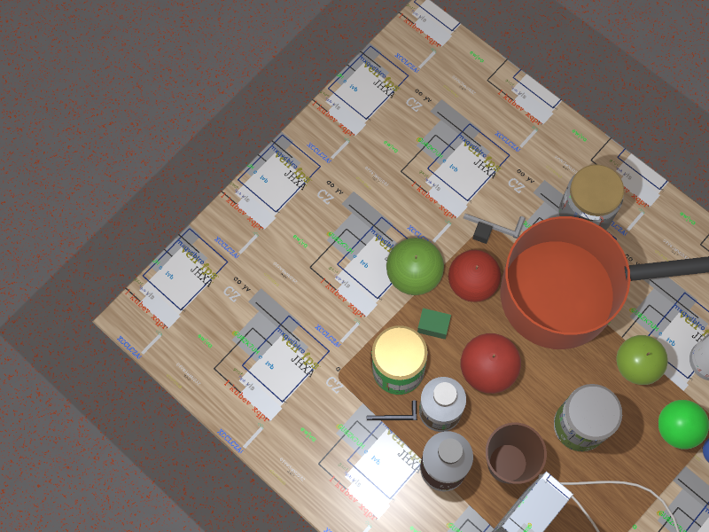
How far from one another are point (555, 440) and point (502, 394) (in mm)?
97

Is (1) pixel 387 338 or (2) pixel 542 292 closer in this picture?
(1) pixel 387 338

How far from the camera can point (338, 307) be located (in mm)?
1589

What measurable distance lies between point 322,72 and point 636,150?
702 millimetres

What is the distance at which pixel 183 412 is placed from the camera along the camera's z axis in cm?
218.5

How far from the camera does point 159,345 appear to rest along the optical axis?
1578 millimetres

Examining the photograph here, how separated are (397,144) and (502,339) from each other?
0.357 m

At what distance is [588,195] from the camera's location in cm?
152.6

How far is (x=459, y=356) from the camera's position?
1.560 m

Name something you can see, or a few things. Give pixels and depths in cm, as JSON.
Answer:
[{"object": "can", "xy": [588, 418], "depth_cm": 141.9}, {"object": "cube", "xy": [482, 232], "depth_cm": 159.3}]

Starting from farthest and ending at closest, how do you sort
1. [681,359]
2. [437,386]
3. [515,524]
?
[681,359]
[437,386]
[515,524]

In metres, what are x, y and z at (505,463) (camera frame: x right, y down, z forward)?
(0.209, 0.272, 1.508)

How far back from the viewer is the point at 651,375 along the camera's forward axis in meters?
1.492

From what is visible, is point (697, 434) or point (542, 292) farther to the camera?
point (542, 292)

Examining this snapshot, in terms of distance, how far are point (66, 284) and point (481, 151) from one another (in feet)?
3.367

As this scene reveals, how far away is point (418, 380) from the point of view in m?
1.507

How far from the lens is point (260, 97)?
94.25 inches

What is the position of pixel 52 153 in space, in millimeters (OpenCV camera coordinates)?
(-653, -243, 2365)
